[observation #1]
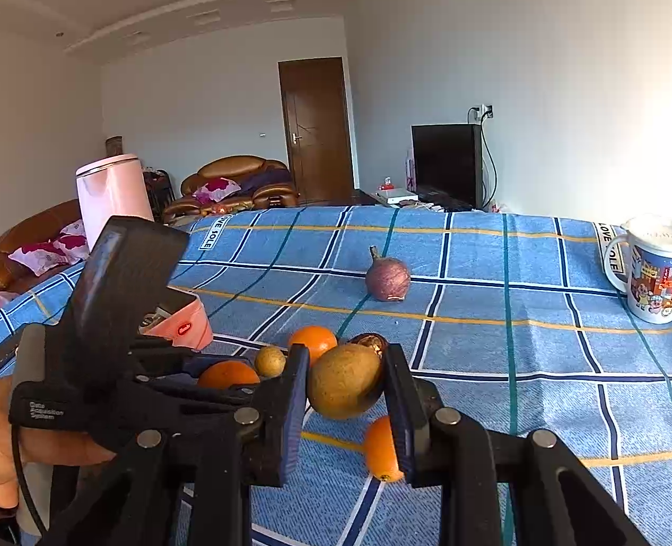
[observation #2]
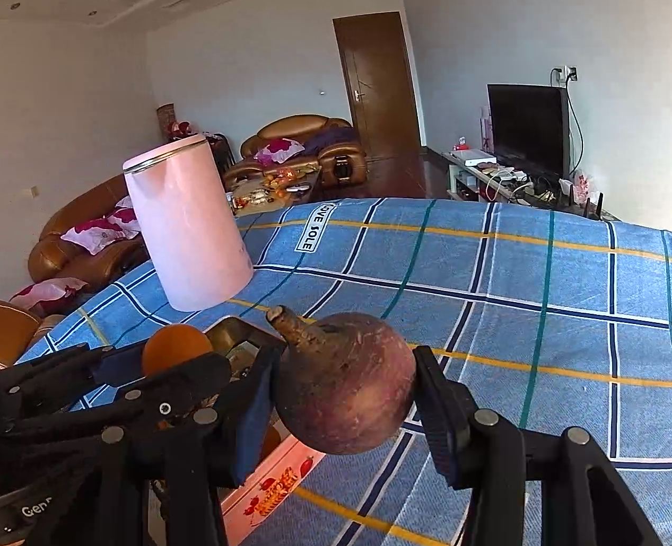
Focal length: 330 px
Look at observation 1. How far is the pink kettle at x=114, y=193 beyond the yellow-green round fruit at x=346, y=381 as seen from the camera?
0.31 m.

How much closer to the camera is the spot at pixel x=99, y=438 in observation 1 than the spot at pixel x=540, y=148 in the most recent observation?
1.23 m.

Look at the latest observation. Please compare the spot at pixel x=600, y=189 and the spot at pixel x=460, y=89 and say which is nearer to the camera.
The spot at pixel x=600, y=189.

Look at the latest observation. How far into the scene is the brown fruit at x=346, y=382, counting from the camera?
0.09 m.

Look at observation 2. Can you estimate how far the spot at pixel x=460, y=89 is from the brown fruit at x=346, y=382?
3.14 m.

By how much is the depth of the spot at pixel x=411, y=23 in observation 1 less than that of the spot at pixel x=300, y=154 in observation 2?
1.45 m.

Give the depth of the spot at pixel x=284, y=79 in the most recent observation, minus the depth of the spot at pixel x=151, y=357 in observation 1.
3.45 m.

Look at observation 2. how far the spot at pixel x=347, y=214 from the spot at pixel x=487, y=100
2.33 m.

